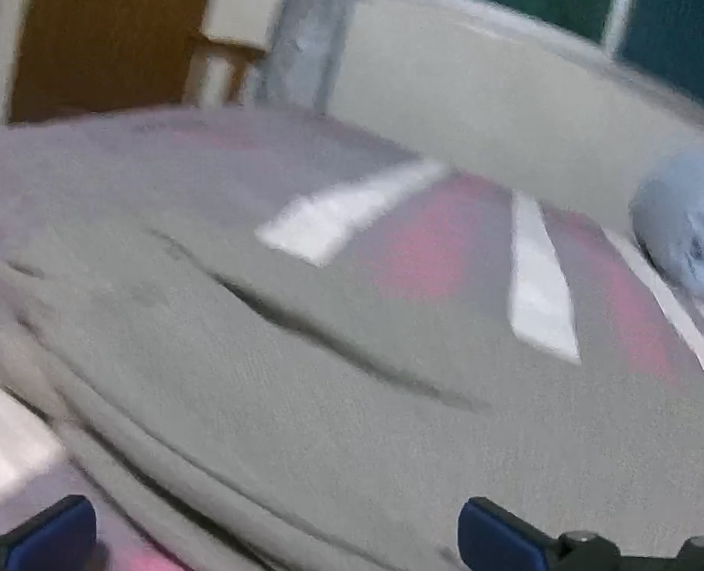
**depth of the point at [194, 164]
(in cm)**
54.6 centimetres

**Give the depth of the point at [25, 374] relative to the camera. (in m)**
0.175 metres

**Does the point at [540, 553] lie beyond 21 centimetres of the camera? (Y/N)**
N

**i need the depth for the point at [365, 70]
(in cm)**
168.6 centimetres

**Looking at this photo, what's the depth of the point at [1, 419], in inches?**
6.6 inches

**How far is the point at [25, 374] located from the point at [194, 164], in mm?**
402 millimetres

